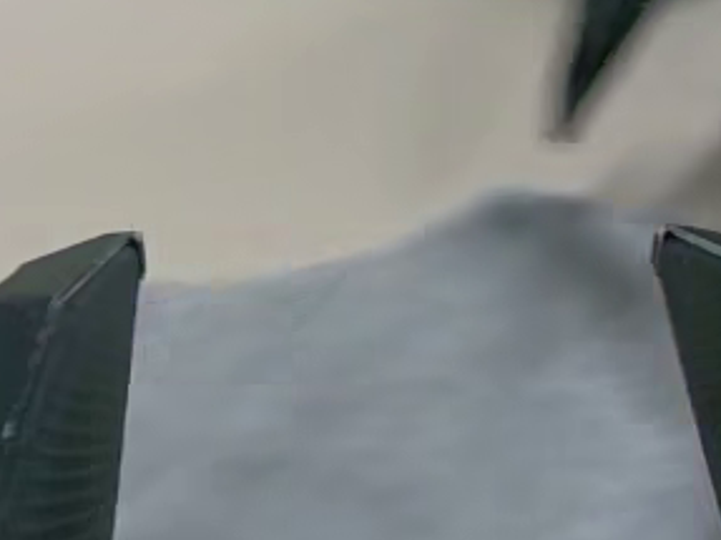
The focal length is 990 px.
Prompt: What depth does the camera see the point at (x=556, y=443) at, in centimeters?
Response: ~20.2 centimeters

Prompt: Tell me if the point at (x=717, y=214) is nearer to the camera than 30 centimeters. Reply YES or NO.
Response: YES

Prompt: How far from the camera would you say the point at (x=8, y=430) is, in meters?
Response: ~0.064 meters

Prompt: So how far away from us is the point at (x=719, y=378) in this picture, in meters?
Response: ~0.093 meters

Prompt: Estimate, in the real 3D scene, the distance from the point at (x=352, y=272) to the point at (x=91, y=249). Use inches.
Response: ~5.2 inches

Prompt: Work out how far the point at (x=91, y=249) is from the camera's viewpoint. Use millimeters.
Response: ~95 millimeters

